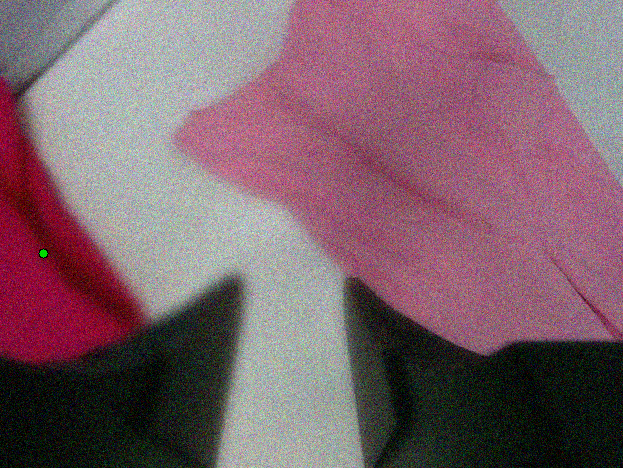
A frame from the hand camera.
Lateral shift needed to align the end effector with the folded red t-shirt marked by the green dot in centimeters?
20.3 centimeters to the left
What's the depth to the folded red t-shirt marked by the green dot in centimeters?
approximately 29.8 centimeters
